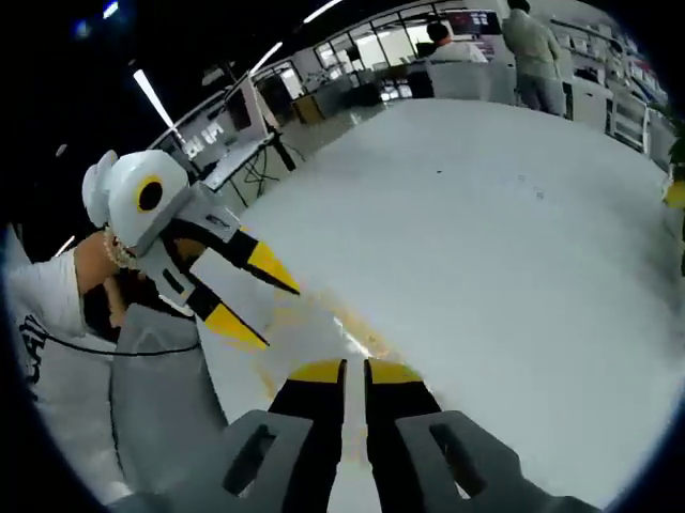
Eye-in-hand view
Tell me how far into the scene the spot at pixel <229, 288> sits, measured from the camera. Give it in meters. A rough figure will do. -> Close to 0.44 meters.
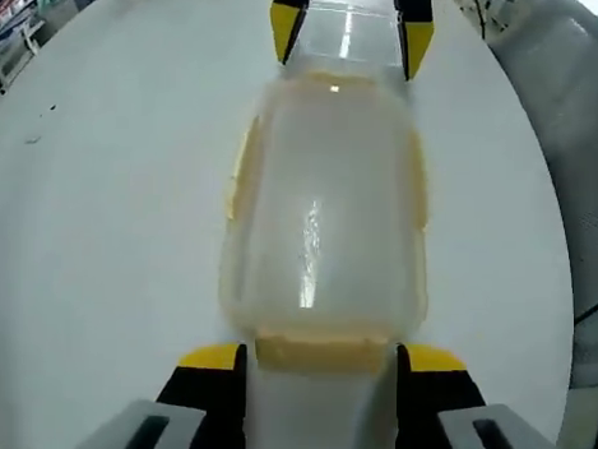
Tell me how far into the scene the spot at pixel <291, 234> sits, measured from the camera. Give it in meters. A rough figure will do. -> Close to 0.15 meters.
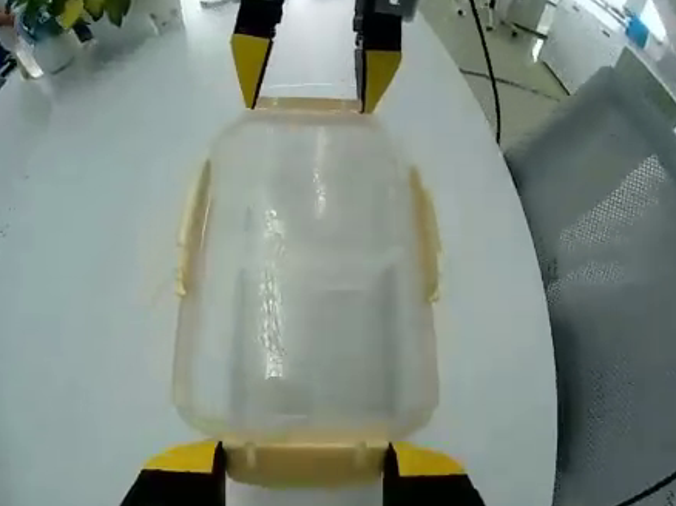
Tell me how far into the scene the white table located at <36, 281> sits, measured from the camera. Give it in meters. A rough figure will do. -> Close to 0.23 meters.
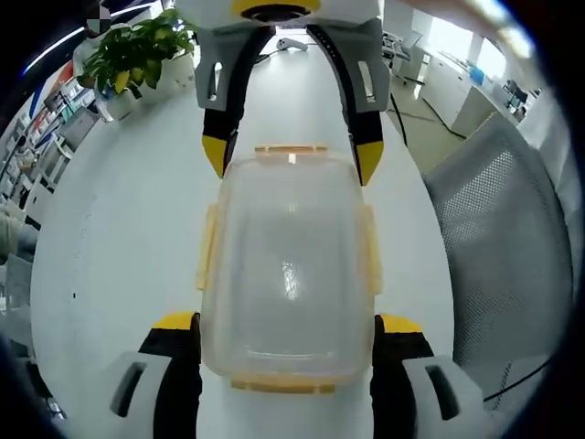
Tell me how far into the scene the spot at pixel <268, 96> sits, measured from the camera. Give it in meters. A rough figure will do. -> Close to 0.33 meters.
